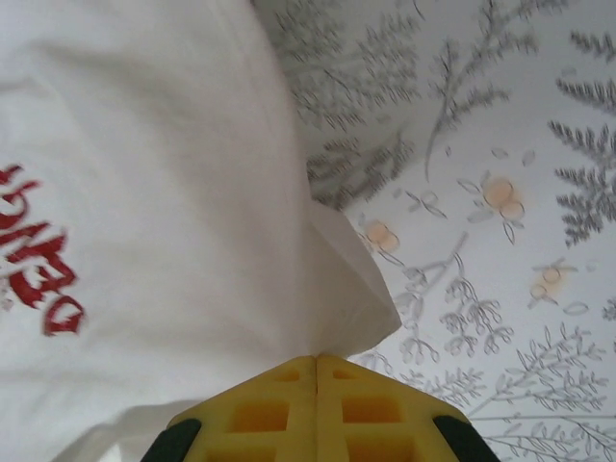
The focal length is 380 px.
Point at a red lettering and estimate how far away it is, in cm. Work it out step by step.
Position in the image: (54, 324)
Endpoints: (64, 295), (64, 331)
Size in pixels = 331 - 295 = 36 px
Real size ≈ 2.3 cm
Depth = focal length · real size / size in pixels = 380 · 2.3 / 36 = 24.3 cm
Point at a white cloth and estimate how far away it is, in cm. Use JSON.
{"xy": [187, 269], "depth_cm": 20.3}
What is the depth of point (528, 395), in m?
0.171
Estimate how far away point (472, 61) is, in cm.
16.9
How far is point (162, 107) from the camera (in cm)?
20.2
